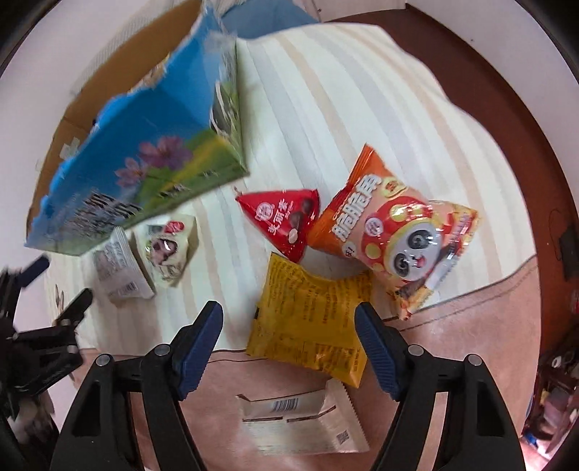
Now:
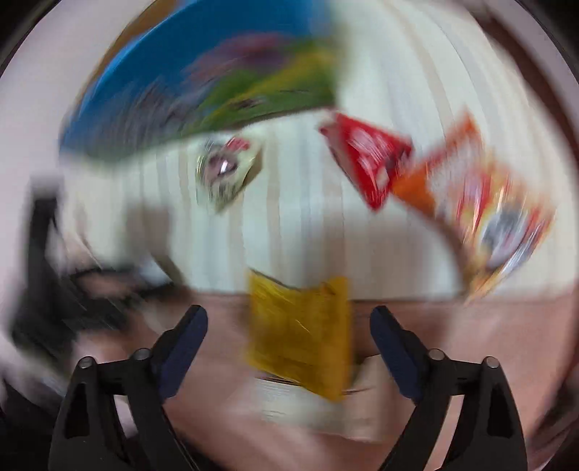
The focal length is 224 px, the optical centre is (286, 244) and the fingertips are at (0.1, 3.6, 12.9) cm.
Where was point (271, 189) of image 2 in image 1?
[209, 262]
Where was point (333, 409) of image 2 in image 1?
[314, 431]
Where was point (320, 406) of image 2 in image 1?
[302, 432]
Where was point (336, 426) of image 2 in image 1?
[321, 445]
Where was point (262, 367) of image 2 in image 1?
[246, 411]
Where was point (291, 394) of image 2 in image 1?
[274, 427]
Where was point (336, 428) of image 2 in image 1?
[322, 448]
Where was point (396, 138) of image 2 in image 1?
[299, 195]
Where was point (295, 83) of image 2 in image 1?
[207, 166]
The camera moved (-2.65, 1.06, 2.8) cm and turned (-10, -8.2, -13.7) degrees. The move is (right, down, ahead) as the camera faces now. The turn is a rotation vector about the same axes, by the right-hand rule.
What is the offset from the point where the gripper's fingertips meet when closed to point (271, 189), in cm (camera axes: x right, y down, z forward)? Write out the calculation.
Match in image 1: (209, 262)
Lens distortion: too large to triangulate
Estimated depth ≈ 16.4 cm
Right of the camera = (x - centre x) * depth / focal length = (271 - 286) * 16.4 / 224 = -1.1 cm
Down from the camera = (y - centre y) * depth / focal length = (189 - 244) * 16.4 / 224 = -4.0 cm
From the fingertips = (right, down, depth) - fingertips = (-1.1, -4.0, 16.4) - (0.1, 3.6, 12.9) = (-1.2, -7.6, 3.5) cm
Would the fingertips close on that exact spot? no
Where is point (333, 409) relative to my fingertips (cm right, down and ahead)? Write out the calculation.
Match in image 1: (314, 431)
Lens distortion: too large to triangulate
Estimated depth ≈ 13.0 cm
Right of the camera ≈ 3.5 cm
Down from the camera ≈ 12.3 cm
From the fingertips = (right, down, depth) - fingertips = (3.5, 12.3, 13.0) - (0.1, 3.6, 12.9) = (3.4, 8.7, 0.1) cm
Would the fingertips close on that exact spot? no
